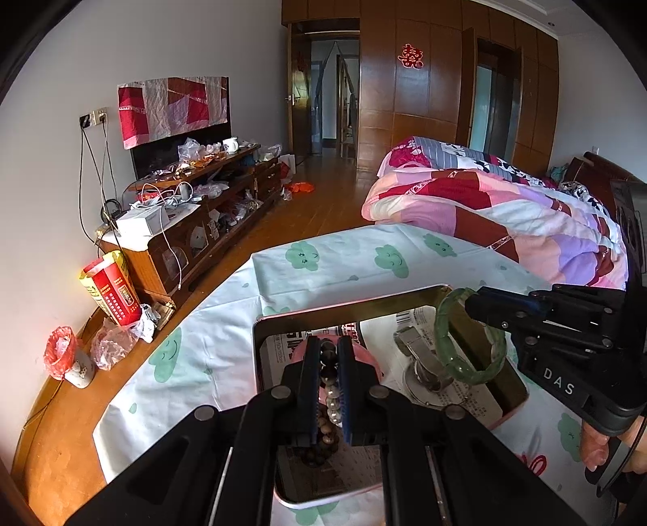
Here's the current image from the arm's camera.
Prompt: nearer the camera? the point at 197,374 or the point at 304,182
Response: the point at 197,374

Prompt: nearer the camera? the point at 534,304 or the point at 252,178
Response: the point at 534,304

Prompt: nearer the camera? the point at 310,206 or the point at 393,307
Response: the point at 393,307

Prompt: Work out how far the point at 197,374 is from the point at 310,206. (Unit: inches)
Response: 75.2 inches

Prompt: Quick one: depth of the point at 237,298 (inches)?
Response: 10.5 inches

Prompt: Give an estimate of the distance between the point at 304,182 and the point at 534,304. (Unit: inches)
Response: 103.9 inches

